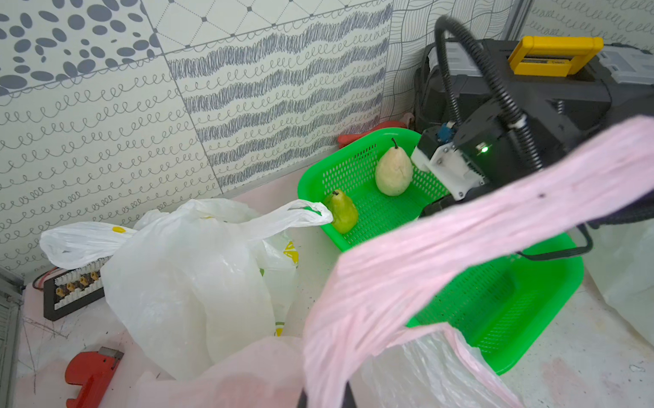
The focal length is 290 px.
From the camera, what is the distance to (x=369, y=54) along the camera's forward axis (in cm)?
59.2

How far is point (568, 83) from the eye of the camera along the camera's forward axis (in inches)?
19.07

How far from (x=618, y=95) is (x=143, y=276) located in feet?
2.36

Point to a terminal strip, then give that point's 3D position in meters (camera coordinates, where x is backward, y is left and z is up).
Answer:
(73, 287), at (-0.457, 0.407, -0.126)

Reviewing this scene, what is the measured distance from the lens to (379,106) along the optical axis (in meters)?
0.69

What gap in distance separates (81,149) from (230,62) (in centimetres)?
25.8

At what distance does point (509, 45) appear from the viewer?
0.57m

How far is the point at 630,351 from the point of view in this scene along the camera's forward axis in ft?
1.28

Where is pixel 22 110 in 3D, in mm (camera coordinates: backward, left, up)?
(-377, 397, 114)

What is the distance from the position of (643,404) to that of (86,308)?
788 millimetres

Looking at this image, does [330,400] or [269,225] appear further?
[269,225]

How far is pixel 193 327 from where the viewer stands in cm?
31.7

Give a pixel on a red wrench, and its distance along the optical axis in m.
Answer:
[86, 387], 0.367 m

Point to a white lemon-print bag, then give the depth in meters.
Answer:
(188, 280), 0.292 meters

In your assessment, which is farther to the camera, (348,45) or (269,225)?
(348,45)

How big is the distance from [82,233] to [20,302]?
37.7 cm

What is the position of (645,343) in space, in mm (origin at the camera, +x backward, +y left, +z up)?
(-396, -443, -182)

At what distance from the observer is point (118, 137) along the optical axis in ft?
1.49

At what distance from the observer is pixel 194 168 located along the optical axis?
55.2 cm

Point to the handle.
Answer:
(410,250)

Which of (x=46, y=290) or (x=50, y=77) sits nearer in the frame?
(x=50, y=77)
